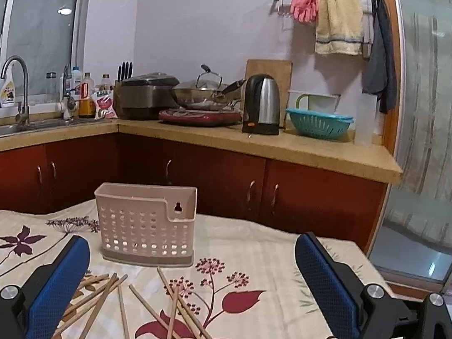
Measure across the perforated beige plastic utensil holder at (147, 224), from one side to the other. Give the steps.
Real span: about 15.8 cm
Edge pixels: (142, 265), (146, 185)
Span in the image = sqrt((146 - 142)^2 + (265 - 185)^2) = 80 px
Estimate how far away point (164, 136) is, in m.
0.977
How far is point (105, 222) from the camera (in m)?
0.452
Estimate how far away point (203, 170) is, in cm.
90.0
